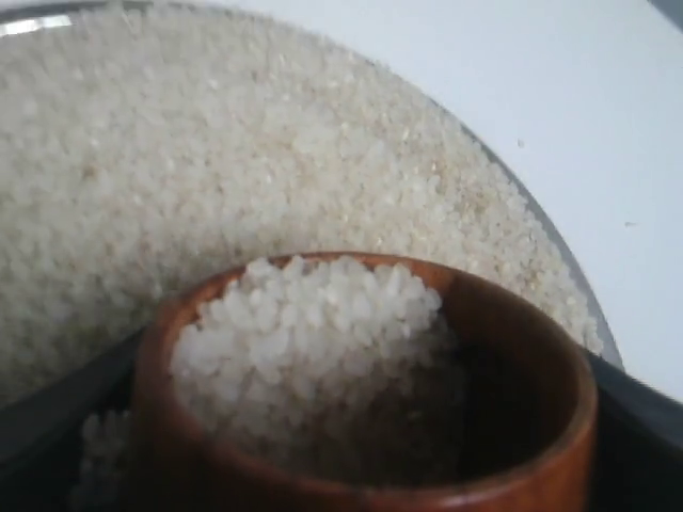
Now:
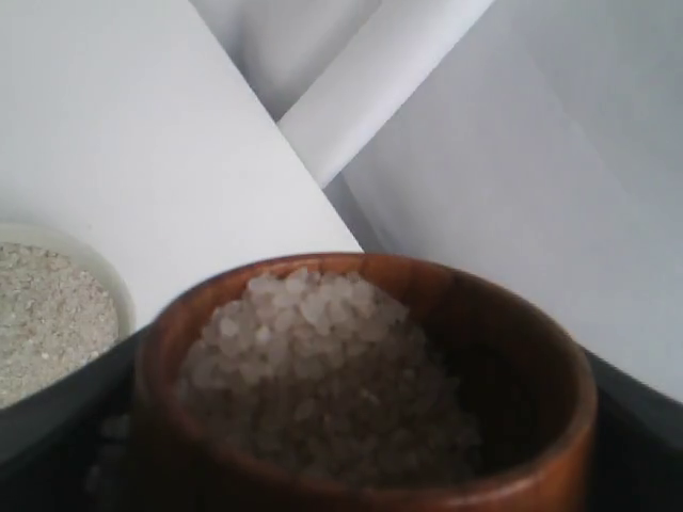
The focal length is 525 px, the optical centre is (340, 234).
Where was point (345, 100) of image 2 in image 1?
out of view
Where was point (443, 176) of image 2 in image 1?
out of view
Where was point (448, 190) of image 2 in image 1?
out of view
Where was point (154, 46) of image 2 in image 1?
out of view
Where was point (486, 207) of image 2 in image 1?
out of view
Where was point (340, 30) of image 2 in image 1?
out of view
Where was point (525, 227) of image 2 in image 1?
out of view
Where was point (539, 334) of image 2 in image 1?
on the gripper
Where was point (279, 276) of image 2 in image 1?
moved
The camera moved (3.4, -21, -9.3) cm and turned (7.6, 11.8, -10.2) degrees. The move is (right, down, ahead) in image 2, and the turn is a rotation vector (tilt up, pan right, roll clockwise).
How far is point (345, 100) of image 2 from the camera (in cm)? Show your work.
In image 1: out of view, so can't triangulate
Depth: about 47.4 cm
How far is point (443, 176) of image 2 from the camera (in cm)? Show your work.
In image 1: out of view, so can't triangulate
Depth: about 49.2 cm
